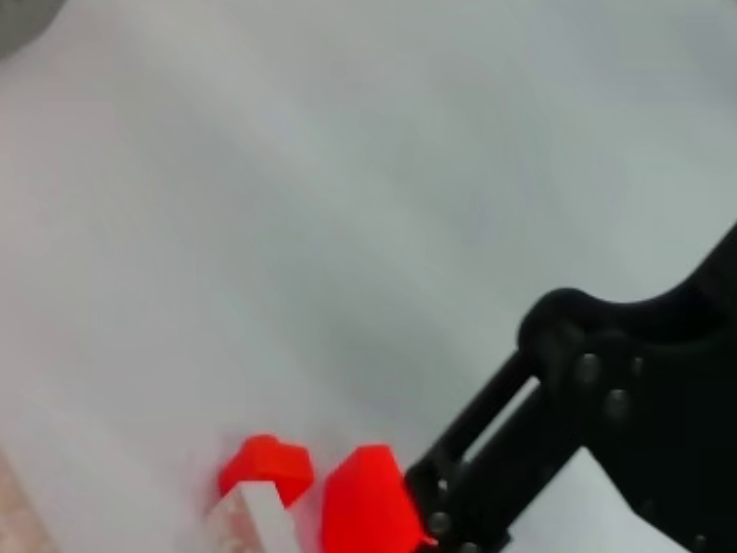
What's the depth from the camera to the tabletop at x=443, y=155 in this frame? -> 46.2 cm
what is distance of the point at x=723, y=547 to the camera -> 23.2 cm
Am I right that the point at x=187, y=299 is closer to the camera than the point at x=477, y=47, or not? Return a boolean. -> True
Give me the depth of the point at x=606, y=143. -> 56.4 cm
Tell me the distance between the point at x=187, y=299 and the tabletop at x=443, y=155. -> 15.9 cm
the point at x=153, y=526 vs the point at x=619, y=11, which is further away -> The point at x=619, y=11
